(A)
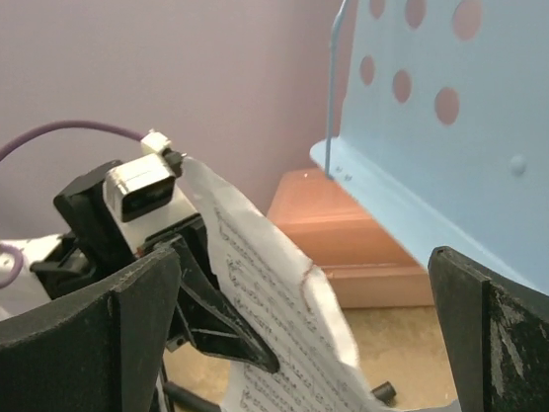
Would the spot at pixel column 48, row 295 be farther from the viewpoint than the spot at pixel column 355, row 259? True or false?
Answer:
false
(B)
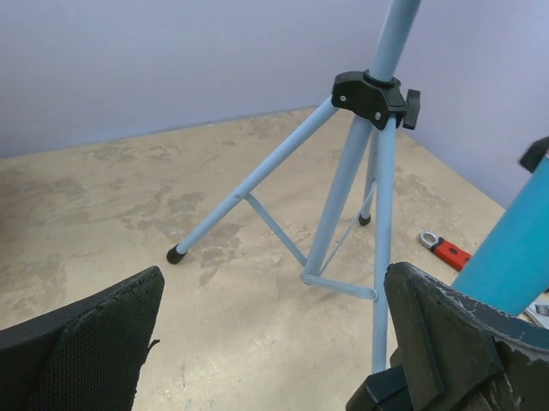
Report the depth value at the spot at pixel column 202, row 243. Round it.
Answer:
20 in
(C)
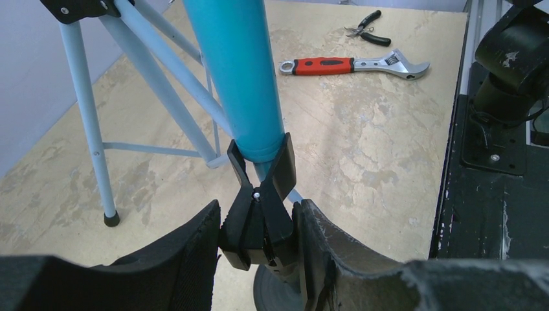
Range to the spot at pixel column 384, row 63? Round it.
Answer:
19 in
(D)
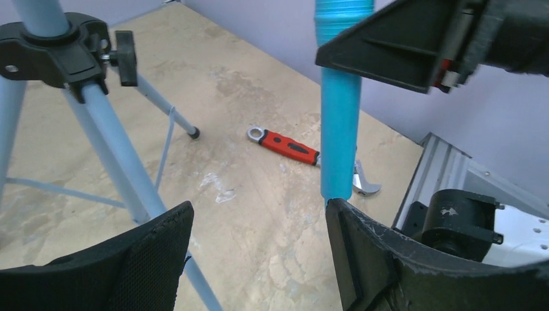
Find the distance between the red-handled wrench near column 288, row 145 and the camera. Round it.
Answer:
19 in
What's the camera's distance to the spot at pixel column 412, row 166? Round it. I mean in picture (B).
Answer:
29 in
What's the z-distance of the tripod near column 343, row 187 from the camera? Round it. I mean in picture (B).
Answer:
14 in
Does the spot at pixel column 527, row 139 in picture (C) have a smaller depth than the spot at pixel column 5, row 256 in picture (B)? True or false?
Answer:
true
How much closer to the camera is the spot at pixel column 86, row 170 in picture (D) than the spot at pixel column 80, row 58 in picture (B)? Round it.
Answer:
6 in
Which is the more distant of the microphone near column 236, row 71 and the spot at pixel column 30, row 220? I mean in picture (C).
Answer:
the spot at pixel column 30, row 220
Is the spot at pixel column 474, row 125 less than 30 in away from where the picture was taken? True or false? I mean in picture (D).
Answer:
true
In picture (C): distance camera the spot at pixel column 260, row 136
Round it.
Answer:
6 in
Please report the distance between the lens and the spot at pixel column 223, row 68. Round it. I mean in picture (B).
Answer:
28 in
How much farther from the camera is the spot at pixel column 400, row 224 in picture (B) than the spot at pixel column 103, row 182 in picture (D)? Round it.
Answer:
8 in
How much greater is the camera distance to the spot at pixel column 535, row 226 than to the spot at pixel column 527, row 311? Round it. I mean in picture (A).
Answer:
4 in
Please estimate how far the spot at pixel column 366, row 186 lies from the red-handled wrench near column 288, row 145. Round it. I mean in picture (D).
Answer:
6 in
